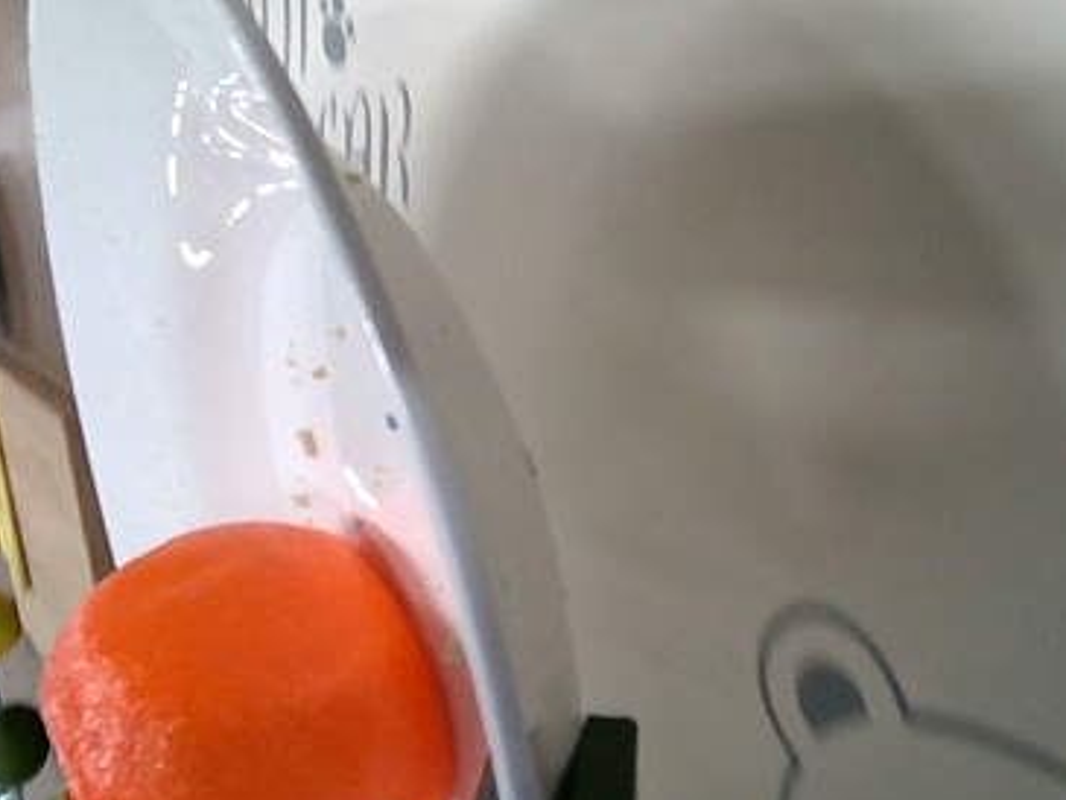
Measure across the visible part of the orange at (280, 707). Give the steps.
Physical size ≈ 5.9 cm
Endpoints: (72, 799), (428, 643)
Size in the image = √((428 − 72)² + (799 − 643)²) = 389 px
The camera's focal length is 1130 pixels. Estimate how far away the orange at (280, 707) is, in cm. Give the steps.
Distance = focal length × physical size / size in the image = 1130 × 5.9 / 389 = 17.1 cm
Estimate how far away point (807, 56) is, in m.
0.17
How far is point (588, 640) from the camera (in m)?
0.24
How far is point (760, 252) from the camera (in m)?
0.18
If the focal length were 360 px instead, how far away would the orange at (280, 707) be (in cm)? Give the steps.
Distance = focal length × physical size / size in the image = 360 × 5.9 / 389 = 5.5 cm
